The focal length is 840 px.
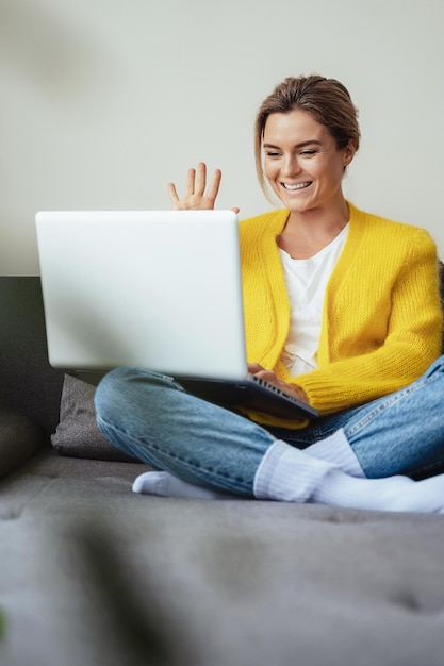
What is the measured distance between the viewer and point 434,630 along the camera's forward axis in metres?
1.08

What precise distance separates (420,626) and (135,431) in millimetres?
569

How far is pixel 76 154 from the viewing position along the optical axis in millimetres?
2459

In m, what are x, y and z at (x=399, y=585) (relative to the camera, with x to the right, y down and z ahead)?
(0.23, 0.33, 1.10)

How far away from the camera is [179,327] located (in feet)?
4.61

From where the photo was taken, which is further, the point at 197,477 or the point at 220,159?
the point at 220,159

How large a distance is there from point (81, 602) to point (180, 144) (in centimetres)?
158

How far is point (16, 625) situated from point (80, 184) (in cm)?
157

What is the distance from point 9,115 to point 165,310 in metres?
1.35

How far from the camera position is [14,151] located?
8.16ft

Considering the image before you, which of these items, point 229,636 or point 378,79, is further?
point 378,79

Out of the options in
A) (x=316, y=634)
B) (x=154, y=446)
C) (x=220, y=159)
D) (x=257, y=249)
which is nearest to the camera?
(x=316, y=634)

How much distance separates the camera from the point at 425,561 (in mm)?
1122

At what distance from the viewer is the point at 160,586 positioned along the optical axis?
112cm

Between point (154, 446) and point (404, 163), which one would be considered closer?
point (154, 446)

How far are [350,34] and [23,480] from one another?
1.44 m

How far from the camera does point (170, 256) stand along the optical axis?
1379 millimetres

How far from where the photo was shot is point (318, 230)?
2.01m

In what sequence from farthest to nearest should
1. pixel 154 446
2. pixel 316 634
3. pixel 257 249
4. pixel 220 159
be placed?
pixel 220 159 → pixel 257 249 → pixel 154 446 → pixel 316 634

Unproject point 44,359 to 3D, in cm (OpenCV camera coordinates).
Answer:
(-47, 7, 220)

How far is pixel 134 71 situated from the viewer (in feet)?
7.87

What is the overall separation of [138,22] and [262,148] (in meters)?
0.61

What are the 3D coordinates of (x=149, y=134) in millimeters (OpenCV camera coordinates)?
(-208, -571, 2422)
